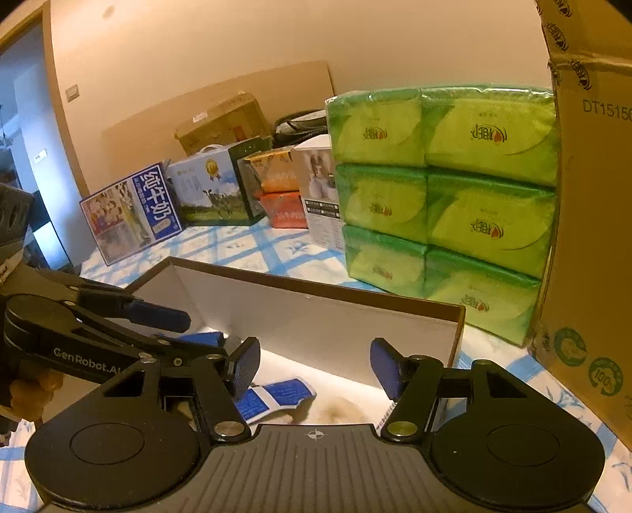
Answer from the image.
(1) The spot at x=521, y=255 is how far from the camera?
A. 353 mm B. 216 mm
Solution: B. 216 mm
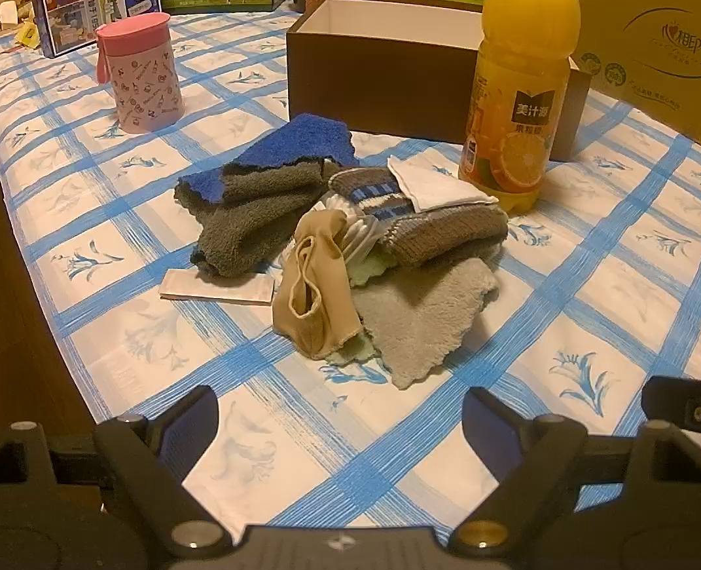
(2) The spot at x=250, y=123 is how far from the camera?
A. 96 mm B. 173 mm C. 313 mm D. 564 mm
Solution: D. 564 mm
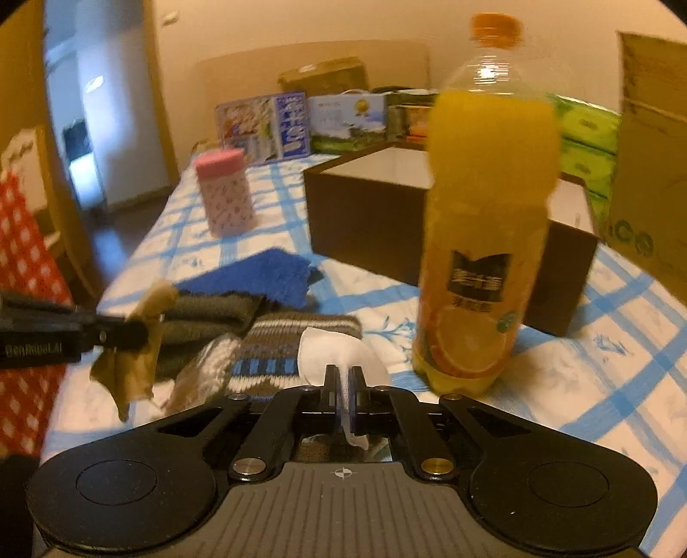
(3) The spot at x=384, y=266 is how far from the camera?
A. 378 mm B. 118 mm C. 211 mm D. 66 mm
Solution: A. 378 mm
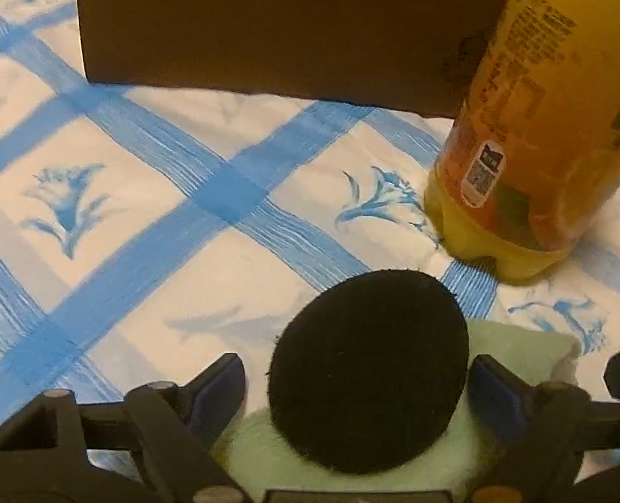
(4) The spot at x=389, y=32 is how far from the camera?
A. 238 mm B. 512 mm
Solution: A. 238 mm
